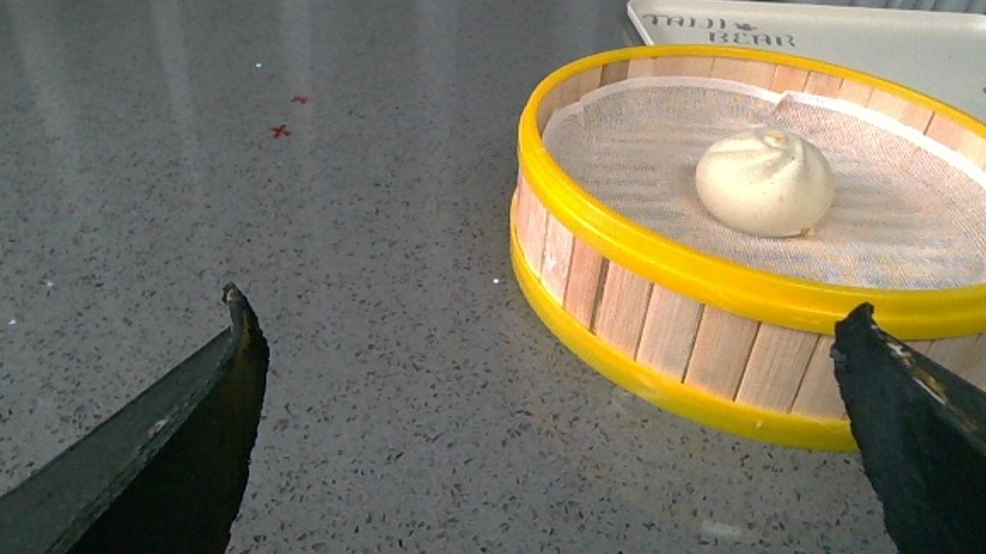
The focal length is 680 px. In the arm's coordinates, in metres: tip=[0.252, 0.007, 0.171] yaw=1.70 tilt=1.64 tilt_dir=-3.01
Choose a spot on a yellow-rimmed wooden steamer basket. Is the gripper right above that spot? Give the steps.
Yellow-rimmed wooden steamer basket: at (720, 340)
Spot straight below the gripper: below the image
Offset right in the image ≈ 0.070 m
Offset up in the image ≈ 0.097 m
Image right, in the arm's axes = (cos(yaw), sin(yaw)) = (cos(1.70), sin(1.70)) = (-0.129, 0.992)
Image up, in the arm's axes = (-sin(yaw), cos(yaw)) = (-0.992, -0.129)
Move = offset right · image right + offset up · image up = 0.070 · (-0.129, 0.992) + 0.097 · (-0.992, -0.129) = (-0.105, 0.057) m
Target = tip + move = (0.252, 0.007) + (-0.105, 0.057) = (0.147, 0.064) m
Distance to move = √((-0.105)² + 0.057²) = 0.119 m
Lined up (within 0.02 m)? 0.119 ≥ 0.02, so no
